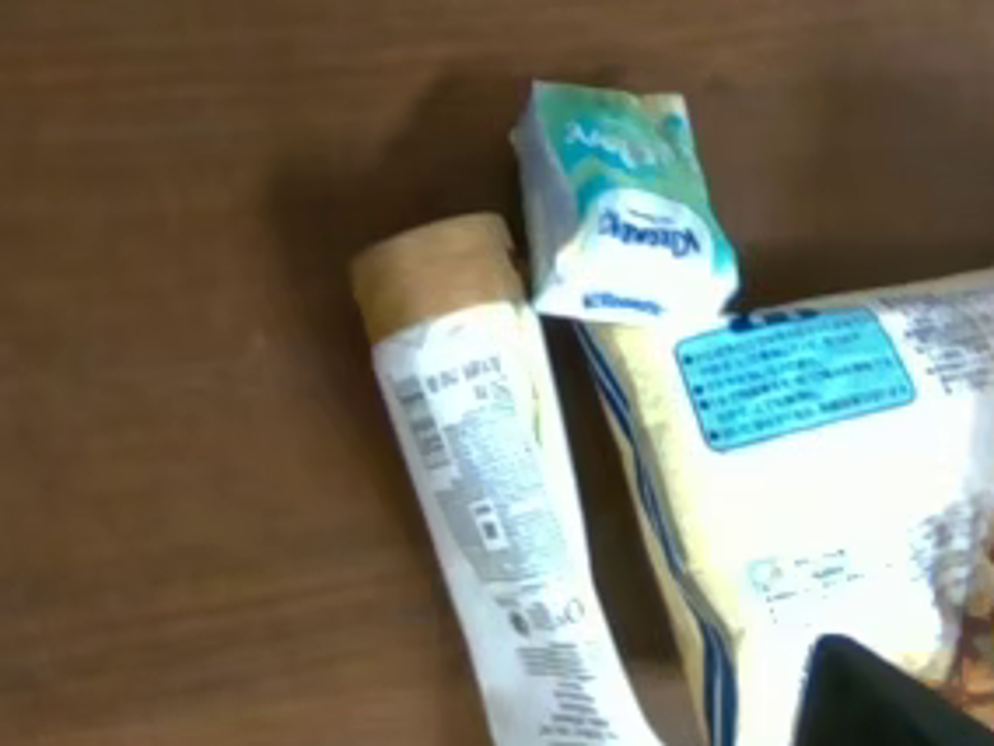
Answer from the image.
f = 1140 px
Can you estimate how wide the packet at (635, 264) actually is? Give it in cm.
Answer:
5.3 centimetres
How far back from the lens is the packet at (635, 264)? Give it in cm.
Answer:
31.6 centimetres
